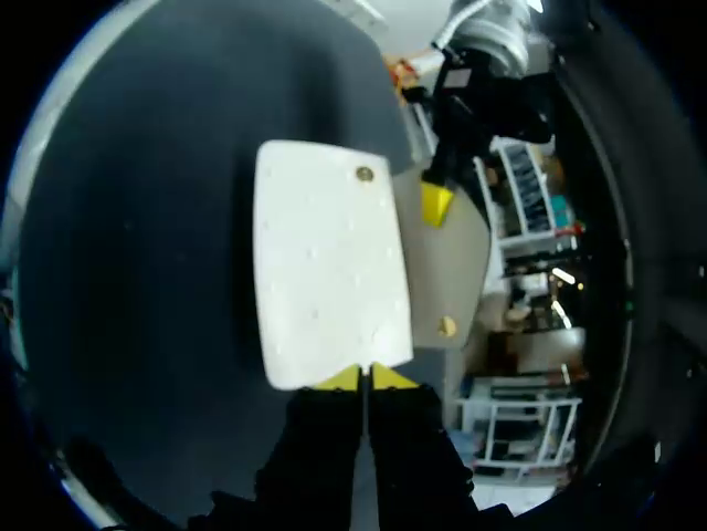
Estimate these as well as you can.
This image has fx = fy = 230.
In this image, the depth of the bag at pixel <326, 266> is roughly 18cm.
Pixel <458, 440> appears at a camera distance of 233cm.
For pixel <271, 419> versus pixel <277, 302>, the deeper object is pixel <271, 419>.
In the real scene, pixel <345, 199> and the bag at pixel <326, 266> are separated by 6cm, point to point.
